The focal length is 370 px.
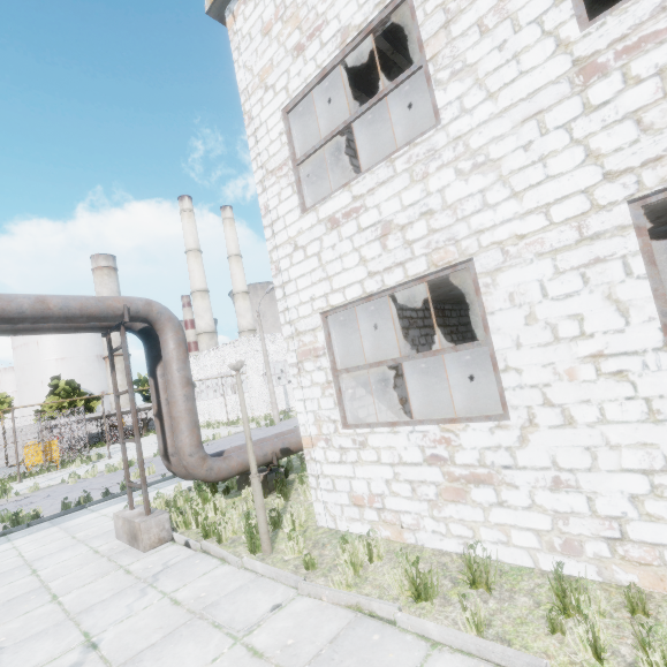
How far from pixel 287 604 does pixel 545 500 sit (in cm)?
347

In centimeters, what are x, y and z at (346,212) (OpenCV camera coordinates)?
(21, -200, 616)

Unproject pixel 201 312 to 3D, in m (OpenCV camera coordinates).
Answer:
(-18.92, -2.93, 53.03)

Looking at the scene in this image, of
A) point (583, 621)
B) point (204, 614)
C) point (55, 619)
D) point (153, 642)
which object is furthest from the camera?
point (55, 619)

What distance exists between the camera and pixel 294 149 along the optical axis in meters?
7.06

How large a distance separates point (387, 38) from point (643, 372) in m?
10.0

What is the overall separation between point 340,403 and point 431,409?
4708mm

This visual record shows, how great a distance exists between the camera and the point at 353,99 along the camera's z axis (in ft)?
35.5

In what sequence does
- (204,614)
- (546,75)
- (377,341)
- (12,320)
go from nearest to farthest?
(546,75), (204,614), (12,320), (377,341)

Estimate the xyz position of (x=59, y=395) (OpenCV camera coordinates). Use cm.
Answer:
(-3195, 729, 4325)

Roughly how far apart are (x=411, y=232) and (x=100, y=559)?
861 centimetres

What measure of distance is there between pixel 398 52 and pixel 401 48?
1.20 ft

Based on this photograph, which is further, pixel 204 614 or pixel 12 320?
pixel 12 320

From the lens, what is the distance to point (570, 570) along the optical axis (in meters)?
4.15

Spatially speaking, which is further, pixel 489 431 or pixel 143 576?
pixel 143 576

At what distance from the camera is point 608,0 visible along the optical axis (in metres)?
10.3

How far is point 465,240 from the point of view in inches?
190

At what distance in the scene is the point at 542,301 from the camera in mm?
4241

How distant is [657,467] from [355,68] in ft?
37.4

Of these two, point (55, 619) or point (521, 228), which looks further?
point (55, 619)

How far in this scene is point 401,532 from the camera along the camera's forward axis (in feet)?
18.7

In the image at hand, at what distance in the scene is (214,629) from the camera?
14.6ft

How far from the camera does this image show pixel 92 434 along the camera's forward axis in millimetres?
42872
